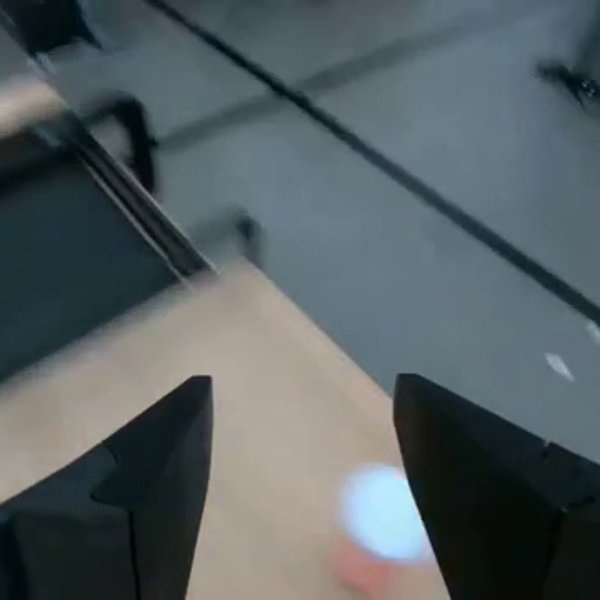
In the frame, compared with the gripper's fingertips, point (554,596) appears lower.
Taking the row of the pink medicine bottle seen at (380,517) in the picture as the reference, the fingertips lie above it.
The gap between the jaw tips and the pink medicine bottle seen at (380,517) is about 7 centimetres.
